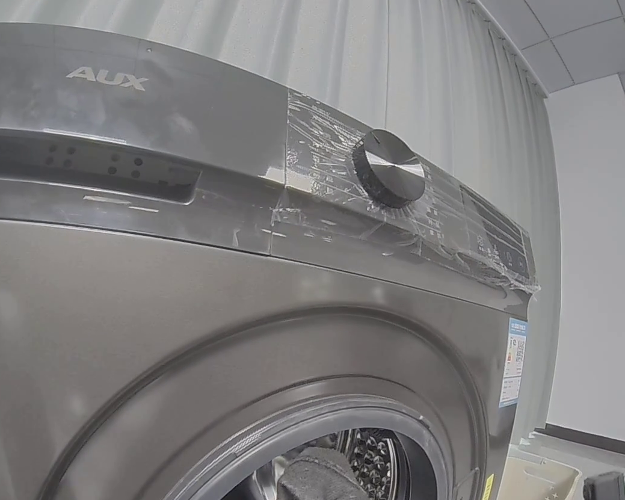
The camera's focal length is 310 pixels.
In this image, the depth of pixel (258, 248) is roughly 182 mm.
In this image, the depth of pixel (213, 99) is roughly 182 mm.
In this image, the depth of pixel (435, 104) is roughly 1323 mm.
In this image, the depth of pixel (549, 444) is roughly 1617 mm.
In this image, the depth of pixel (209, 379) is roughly 164 mm.
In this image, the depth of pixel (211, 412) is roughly 162 mm.
